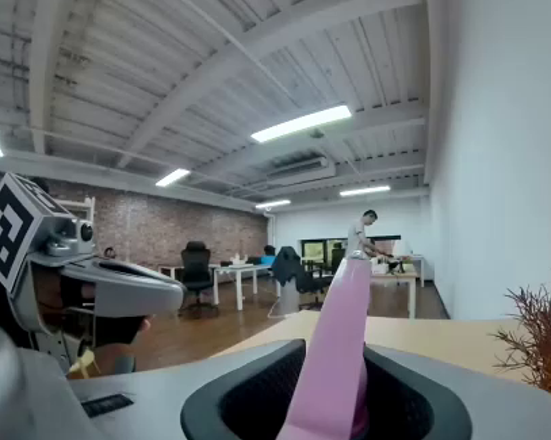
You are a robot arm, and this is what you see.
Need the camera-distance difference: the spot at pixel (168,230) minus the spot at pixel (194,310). 1.97 meters
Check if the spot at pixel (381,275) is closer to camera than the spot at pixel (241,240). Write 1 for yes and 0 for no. 1
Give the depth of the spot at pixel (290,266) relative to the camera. 3.45 meters
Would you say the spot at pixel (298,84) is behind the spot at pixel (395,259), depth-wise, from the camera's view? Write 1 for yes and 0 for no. 1
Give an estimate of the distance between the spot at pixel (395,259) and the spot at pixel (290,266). 1.78 meters
